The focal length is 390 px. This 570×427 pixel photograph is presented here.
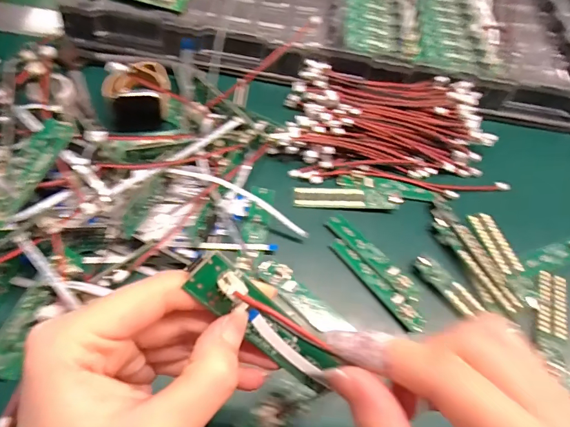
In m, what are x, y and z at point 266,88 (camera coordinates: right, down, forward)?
(-0.019, -0.132, 0.410)

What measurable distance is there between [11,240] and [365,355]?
20.7 cm

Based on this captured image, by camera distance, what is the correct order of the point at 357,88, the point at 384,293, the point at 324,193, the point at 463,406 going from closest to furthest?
the point at 463,406 < the point at 384,293 < the point at 324,193 < the point at 357,88

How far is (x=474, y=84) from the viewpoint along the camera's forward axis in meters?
0.380

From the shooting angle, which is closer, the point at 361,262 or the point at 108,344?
the point at 108,344

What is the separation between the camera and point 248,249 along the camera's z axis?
0.284m

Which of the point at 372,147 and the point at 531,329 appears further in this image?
the point at 372,147

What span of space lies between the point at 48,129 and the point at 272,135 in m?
0.163

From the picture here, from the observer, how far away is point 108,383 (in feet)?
0.393

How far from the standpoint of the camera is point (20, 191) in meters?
0.242

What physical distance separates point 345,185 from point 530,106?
209 millimetres

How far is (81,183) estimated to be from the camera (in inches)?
10.52

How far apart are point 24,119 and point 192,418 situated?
242 millimetres

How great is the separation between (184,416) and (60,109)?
10.06 inches

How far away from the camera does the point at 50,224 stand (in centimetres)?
22.6

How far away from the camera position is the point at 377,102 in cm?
35.4

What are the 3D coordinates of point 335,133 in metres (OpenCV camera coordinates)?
(0.043, -0.068, 0.334)

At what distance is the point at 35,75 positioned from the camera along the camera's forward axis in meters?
0.278

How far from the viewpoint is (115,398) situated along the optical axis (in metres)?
0.119

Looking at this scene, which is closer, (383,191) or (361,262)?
(361,262)

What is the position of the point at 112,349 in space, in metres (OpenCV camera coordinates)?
(-0.057, 0.044, 0.125)

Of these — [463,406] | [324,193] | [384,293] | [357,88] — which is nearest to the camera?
[463,406]

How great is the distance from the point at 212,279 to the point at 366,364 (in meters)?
0.060
